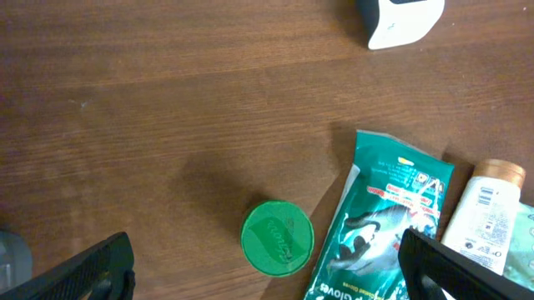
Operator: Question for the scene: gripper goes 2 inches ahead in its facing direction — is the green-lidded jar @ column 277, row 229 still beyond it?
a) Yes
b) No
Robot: a
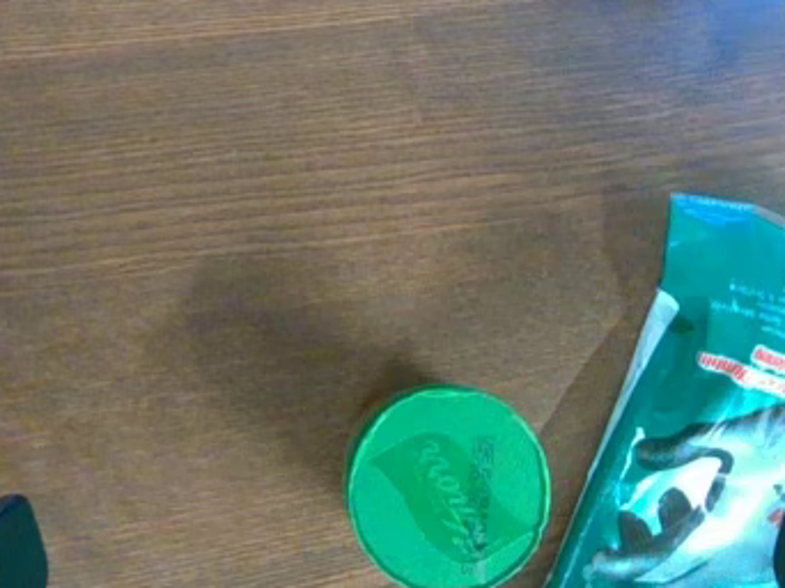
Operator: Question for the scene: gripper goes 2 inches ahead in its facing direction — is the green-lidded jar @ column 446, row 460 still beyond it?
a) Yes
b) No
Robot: a
